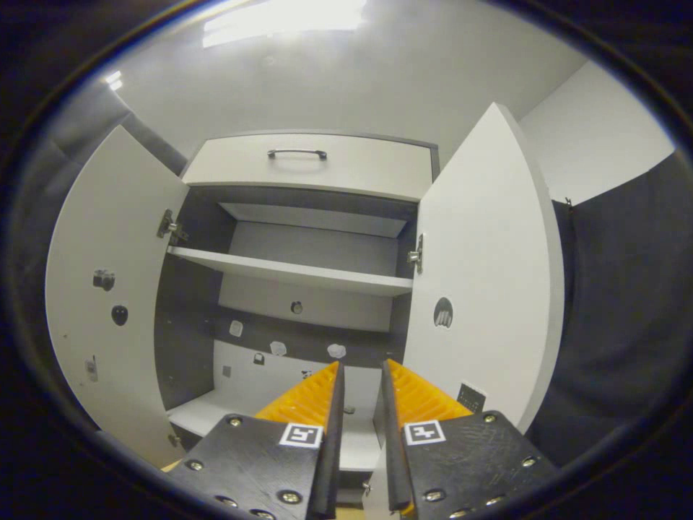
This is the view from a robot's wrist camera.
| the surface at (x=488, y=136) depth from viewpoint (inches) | 5.7 |
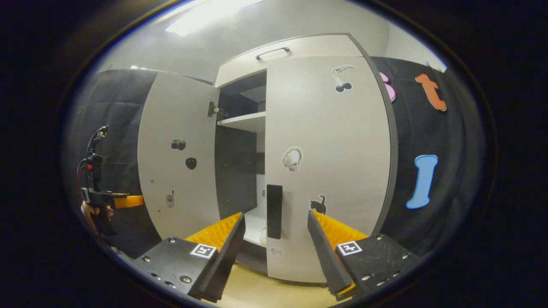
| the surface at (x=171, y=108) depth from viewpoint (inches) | 10.7 |
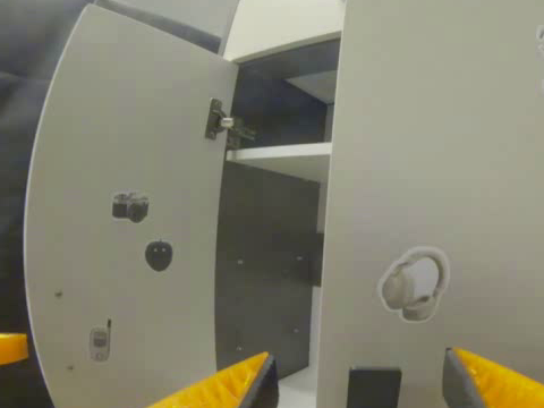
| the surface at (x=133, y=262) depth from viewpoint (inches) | 15.6 |
